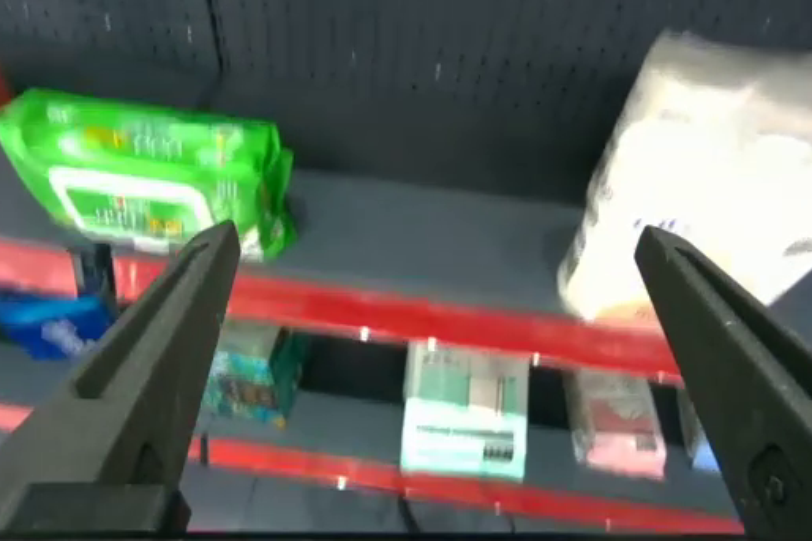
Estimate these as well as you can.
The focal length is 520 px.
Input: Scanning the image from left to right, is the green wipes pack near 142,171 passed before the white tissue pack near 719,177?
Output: yes
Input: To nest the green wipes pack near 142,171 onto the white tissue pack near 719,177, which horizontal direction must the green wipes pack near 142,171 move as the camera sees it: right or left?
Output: right
